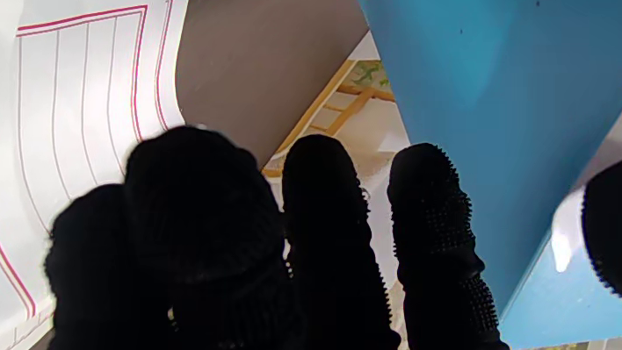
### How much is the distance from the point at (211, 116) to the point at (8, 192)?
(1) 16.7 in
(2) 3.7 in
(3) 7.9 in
3

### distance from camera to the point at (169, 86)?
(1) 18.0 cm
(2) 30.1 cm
2

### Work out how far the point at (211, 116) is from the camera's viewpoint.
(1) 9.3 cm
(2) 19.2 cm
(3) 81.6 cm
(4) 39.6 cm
4

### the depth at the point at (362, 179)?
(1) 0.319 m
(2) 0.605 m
2

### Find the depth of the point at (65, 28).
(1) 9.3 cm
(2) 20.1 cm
2

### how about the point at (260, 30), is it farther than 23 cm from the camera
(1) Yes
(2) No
1

